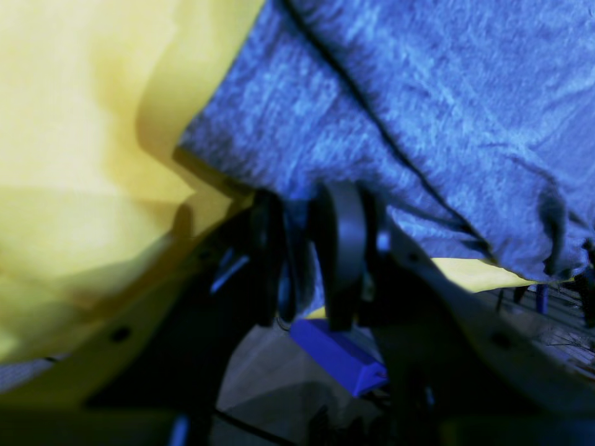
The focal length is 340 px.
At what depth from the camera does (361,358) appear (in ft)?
1.207

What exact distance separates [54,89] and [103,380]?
6.3 centimetres

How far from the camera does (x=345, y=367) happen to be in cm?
38.0

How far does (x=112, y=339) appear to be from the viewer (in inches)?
2.46

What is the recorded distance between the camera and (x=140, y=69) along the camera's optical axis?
8.4 cm

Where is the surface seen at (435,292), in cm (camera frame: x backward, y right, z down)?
(-7.3, 3.1, 1.5)

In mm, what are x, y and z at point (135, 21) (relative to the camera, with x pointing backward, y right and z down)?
(-80, -37, -46)

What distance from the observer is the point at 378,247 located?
0.087 meters

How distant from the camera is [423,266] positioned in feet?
0.267

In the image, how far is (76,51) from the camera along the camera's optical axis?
7.6 cm

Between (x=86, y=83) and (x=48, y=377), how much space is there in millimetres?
62

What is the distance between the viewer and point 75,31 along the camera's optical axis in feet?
0.246

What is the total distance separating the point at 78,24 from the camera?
0.245 feet

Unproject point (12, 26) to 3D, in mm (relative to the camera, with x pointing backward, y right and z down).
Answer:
(-70, -57, -39)

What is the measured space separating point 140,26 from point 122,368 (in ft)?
0.243

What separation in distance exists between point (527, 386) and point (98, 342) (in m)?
0.074
